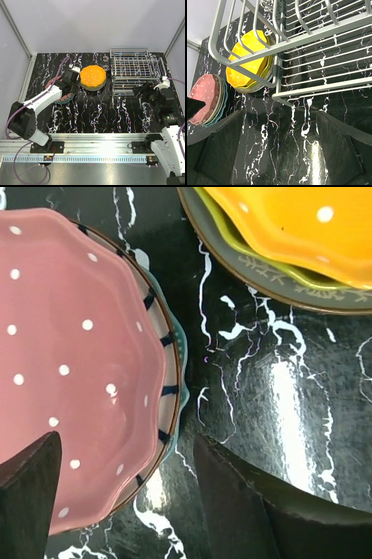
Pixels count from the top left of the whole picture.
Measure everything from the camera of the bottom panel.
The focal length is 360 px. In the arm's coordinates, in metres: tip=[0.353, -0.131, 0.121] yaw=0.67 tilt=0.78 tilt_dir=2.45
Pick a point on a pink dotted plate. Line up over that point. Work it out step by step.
Pink dotted plate: pixel (15, 348)
Spot straight below the gripper: (148, 423)
Gap right in the picture ≈ -0.085 m
Gap up in the picture ≈ 0.041 m
Picture right, in the arm's axes = (cos(yaw), sin(yaw)) = (cos(0.67), sin(0.67)) = (0.784, 0.621)
Picture up, in the arm's axes = (-sin(yaw), cos(yaw)) = (-0.621, 0.784)
Move = gap right × picture right + gap up × picture up = -0.085 × (0.784, 0.621) + 0.041 × (-0.621, 0.784) = (-0.092, -0.021) m
New position = tip + move = (0.353, -0.131) + (-0.092, -0.021) = (0.261, -0.152) m
Distance to move = √((-0.092)² + (-0.021)²) = 0.094 m
Lined up to begin with (within 0.02 m)? 0.094 ≥ 0.02, so no
